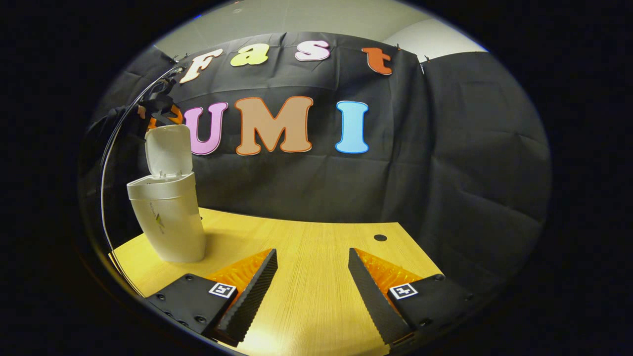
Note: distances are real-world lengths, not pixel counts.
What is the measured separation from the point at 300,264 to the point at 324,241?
153 mm

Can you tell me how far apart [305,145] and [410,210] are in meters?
0.66

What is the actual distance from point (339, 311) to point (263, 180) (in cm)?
64.3

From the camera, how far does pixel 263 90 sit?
59.0cm

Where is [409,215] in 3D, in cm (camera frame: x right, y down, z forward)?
(53.0, 13.2, 76.3)

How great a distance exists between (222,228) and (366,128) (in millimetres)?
777

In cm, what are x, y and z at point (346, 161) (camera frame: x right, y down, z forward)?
(15.3, -16.1, 68.9)

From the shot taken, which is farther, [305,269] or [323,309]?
[305,269]

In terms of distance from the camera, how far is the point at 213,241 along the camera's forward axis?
1.541 feet

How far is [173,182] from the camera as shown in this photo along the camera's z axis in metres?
0.27

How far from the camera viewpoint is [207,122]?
61.8 cm

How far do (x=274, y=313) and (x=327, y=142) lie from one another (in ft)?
2.29

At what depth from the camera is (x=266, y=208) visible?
0.76m

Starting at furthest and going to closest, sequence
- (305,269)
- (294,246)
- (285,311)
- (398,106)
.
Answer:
(398,106)
(294,246)
(305,269)
(285,311)

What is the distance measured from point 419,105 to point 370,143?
0.41 metres

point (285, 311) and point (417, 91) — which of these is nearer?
point (285, 311)

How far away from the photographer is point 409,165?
27.02 inches

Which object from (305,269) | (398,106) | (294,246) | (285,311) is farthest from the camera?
(398,106)

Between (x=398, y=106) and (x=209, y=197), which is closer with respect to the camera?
(x=398, y=106)

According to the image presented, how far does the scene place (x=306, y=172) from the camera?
0.70 m

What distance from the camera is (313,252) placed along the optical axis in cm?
47.5

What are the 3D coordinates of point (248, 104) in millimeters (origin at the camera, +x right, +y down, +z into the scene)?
(-289, -466, 606)

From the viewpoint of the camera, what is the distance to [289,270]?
15.16 inches
